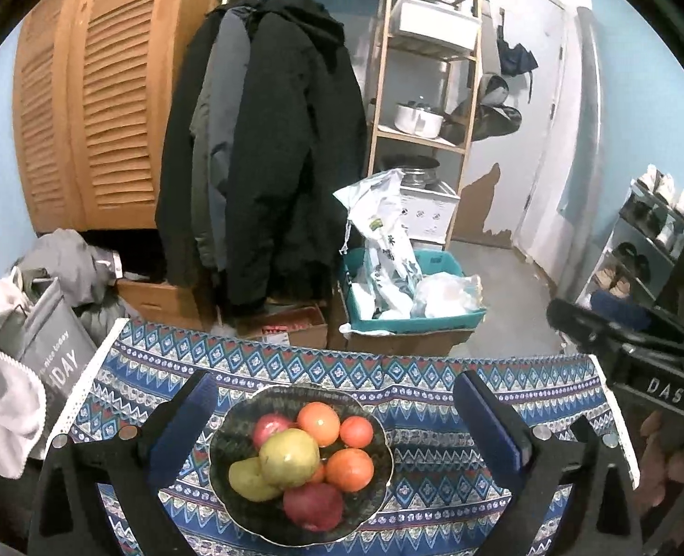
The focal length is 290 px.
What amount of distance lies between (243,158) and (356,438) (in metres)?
0.52

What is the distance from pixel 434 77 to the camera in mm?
846

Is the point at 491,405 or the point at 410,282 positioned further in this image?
the point at 410,282

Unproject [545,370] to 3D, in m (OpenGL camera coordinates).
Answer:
(0.454, -0.199, -0.491)

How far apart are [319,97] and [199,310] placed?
73.0 centimetres

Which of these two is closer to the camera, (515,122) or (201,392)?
(201,392)

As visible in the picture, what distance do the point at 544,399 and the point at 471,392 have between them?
56.6cm

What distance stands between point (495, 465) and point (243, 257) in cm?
59.4

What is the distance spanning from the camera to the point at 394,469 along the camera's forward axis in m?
0.32

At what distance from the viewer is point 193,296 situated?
80.6 centimetres

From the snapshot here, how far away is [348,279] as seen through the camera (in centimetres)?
69.8

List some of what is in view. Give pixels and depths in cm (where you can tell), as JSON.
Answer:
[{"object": "grey bag", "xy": [53, 347]}, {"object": "teal bin", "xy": [410, 322], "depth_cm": 62.9}, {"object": "blue patterned tablecloth", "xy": [438, 375], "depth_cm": 47.3}, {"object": "wooden shelf", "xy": [424, 92], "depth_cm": 88.4}, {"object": "louvred wooden wardrobe", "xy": [90, 106]}, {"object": "dark bowl", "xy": [378, 468], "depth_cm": 31.5}]

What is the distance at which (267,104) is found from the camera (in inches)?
18.45

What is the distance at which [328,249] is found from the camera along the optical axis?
2.259ft

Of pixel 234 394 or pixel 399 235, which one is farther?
pixel 399 235

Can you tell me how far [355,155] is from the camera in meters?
0.71

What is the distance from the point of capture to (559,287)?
4.361ft

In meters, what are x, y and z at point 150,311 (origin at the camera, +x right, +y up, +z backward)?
(-0.674, -0.111, -0.836)
